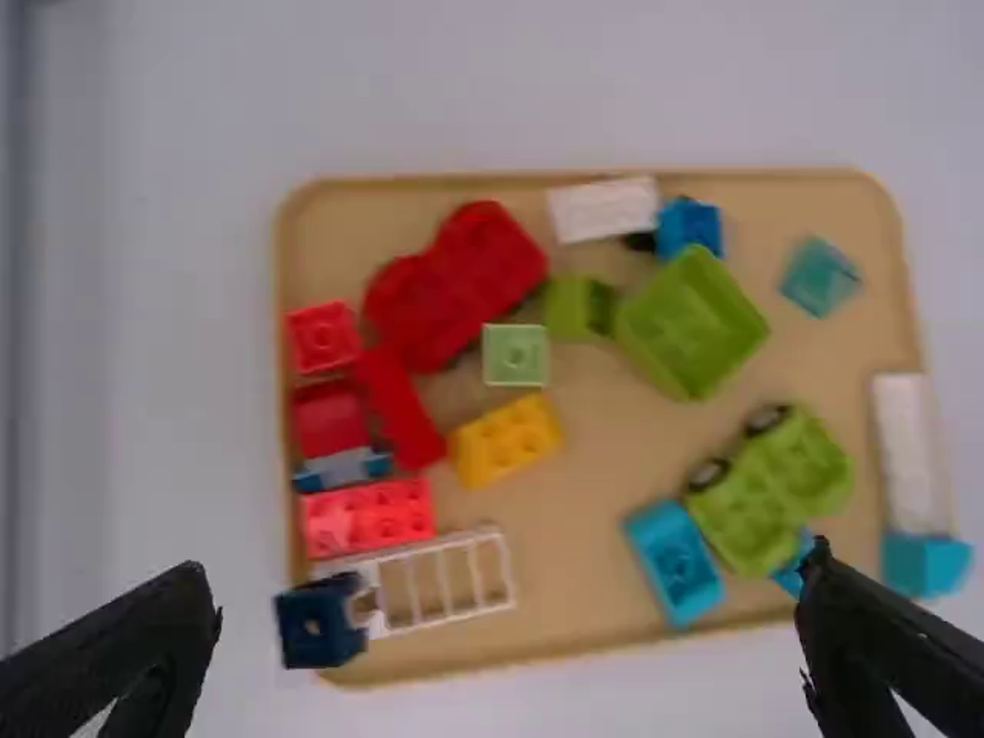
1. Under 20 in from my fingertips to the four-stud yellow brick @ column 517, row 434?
yes
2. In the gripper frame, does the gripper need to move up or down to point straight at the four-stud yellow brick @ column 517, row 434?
down
